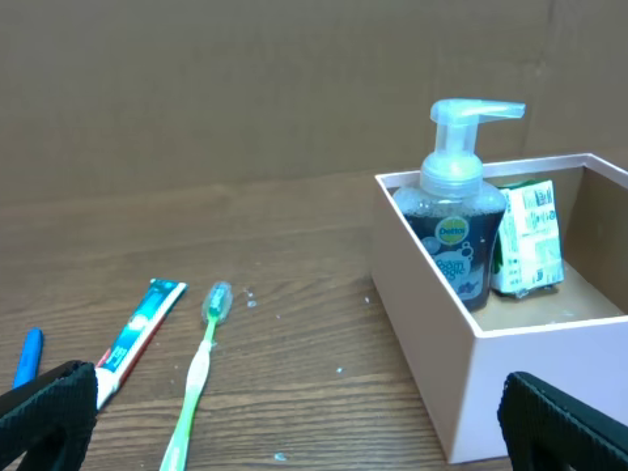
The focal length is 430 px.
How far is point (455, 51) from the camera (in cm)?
54.6
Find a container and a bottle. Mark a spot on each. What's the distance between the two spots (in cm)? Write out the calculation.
Container: at (610, 338), depth ≈ 19.3 cm
Bottle: at (453, 207), depth ≈ 30.0 cm
Offset in the image plane ≈ 7.5 cm
Depth offset = 30.0 - 19.3 = 10.7 cm
Straight-line distance = √(offset in the image plane² + depth offset²) = √(7.5² + 10.7²) = 13.1 cm
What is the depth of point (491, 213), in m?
0.305
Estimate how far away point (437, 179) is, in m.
0.295
